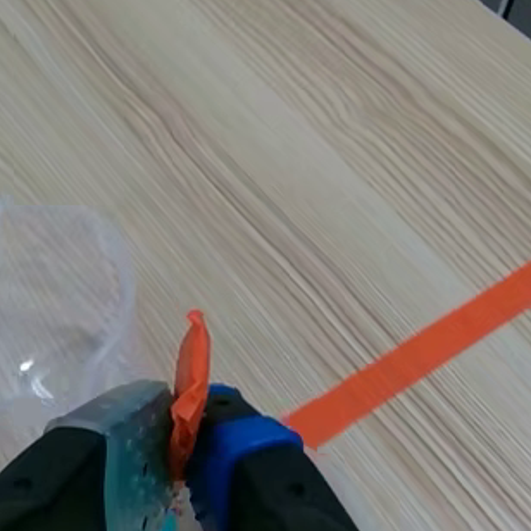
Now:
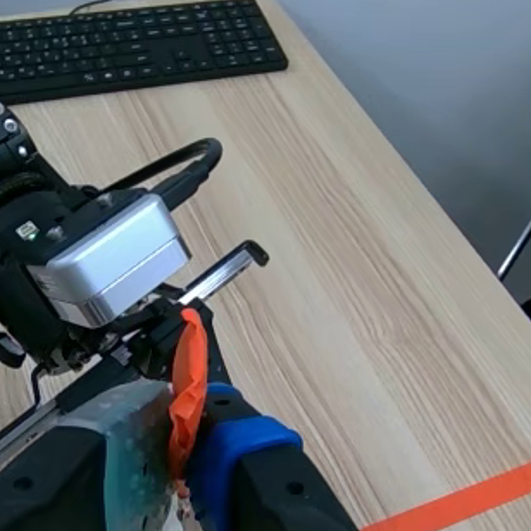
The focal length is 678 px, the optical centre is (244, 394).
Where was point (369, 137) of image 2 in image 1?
out of view
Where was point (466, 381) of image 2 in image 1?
[471, 146]
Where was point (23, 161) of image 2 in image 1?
out of view
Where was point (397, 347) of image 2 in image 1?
[369, 124]
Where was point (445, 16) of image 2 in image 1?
out of view
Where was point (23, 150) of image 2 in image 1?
out of view
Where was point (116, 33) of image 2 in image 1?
out of view
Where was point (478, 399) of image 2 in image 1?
[492, 164]
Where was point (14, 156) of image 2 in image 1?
out of view
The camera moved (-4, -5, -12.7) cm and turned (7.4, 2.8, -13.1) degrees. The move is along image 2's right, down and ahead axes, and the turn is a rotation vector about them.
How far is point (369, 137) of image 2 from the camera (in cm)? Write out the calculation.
Match in image 1: out of view, so can't triangulate
Estimated depth ≈ 67.7 cm
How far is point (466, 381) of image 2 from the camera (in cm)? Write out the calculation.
Match in image 1: (471, 146)
Lens distortion: small
Without the rotation = (471, 146) rotated by (-7.4, -2.8, 13.1) degrees = (466, 294)
Shift in y = 294 − 381 = -87 px
Pixels from centre = 294 − 394 = -100 px
Depth = (focal length × move down − pixels from centre × move ahead) / shift = (678 × (-5) − (-100) × (-12.7)) / (-87) = (-3390 − 1270) / (-87) = -4660 / (-87) = 53.6 cm
